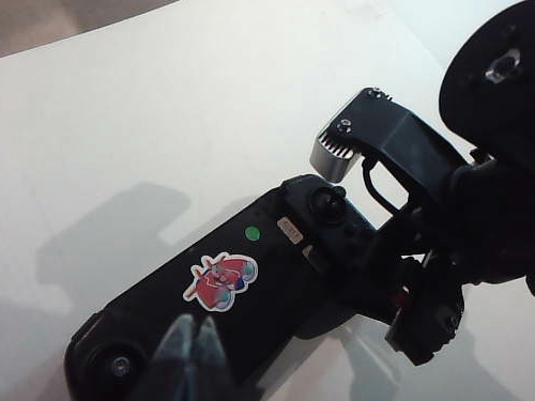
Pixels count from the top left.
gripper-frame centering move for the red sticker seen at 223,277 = 0.4 centimetres to the left, then 13.4 centimetres down.
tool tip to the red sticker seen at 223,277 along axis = 15.5 centimetres.
